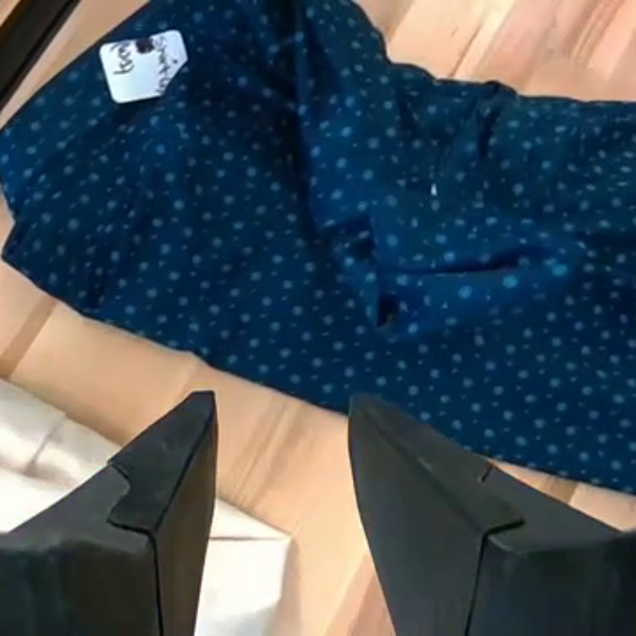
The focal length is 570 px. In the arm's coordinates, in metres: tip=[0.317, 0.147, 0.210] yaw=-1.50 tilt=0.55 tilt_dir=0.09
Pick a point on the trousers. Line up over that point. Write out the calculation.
Trousers: pixel (465, 195)
Where the gripper would land: (260, 435)
Offset right in the image: about 0.119 m
Offset up in the image: about 0.135 m
Image right, in the arm's axes = (cos(yaw), sin(yaw)) = (cos(-1.50), sin(-1.50)) = (0.071, -0.997)
Image up, in the arm's axes = (-sin(yaw), cos(yaw)) = (0.997, 0.071)
Move = offset right * image right + offset up * image up = 0.119 * (0.071, -0.997) + 0.135 * (0.997, 0.071) = (0.143, -0.109) m
New position = tip + move = (0.317, 0.147) + (0.143, -0.109) = (0.460, 0.038) m
Distance to move = sqrt(0.143^2 + (-0.109)^2) = 0.180 m
Lined up before moving (within 0.02 m)? 0.180 >= 0.02, so no
